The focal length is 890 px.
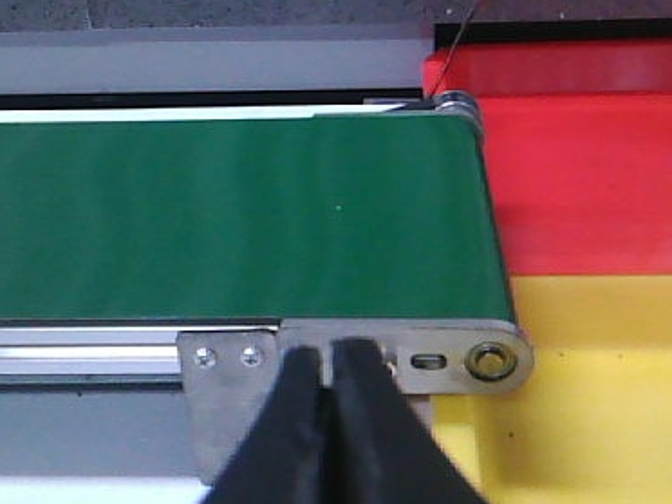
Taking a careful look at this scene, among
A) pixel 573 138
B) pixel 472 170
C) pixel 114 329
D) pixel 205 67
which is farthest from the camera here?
pixel 205 67

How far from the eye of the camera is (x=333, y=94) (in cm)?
60.3

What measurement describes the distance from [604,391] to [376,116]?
155 mm

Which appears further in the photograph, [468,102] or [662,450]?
[468,102]

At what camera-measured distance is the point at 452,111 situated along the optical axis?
41.3cm

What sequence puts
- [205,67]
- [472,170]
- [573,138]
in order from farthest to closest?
[205,67] → [573,138] → [472,170]

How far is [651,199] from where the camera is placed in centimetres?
47.0

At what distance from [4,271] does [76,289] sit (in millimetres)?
32

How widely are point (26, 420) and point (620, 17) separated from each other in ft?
1.326

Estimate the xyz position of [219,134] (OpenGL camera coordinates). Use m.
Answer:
(-0.054, 0.054, -0.406)

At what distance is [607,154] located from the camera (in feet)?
1.677

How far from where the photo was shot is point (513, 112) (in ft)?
1.848

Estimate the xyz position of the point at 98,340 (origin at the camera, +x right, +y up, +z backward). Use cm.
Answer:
(-7.9, -2.9, -29.8)

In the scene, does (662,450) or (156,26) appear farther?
(156,26)

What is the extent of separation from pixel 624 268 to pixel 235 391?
17.1 cm

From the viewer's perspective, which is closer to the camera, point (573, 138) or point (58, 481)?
point (58, 481)

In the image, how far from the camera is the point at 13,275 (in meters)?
0.320

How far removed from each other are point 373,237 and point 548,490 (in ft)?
0.348

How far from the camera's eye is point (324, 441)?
90mm

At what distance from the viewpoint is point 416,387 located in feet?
0.978

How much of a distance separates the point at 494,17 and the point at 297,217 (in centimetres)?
26.4

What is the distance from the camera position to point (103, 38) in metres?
0.583

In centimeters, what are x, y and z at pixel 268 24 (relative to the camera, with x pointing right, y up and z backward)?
(-4.3, 14.5, -55.6)
